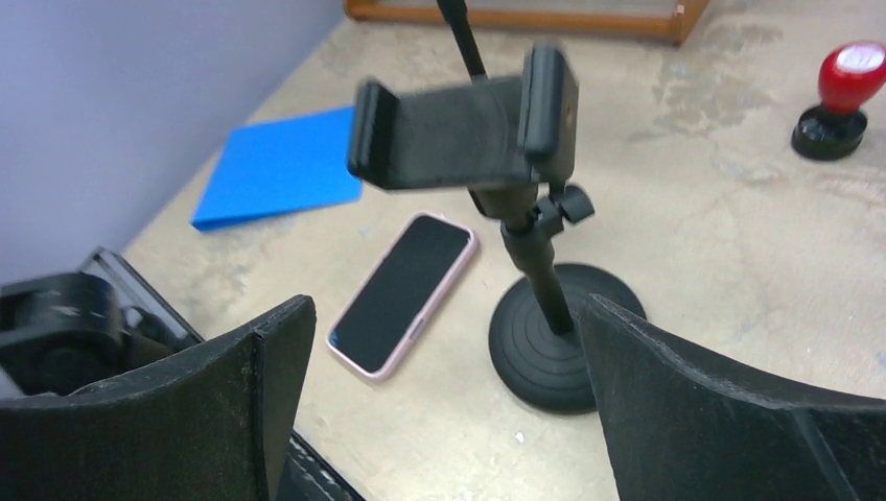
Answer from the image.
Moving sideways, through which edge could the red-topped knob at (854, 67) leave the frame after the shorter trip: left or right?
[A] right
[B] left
[A]
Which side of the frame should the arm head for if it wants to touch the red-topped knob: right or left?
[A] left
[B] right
[B]
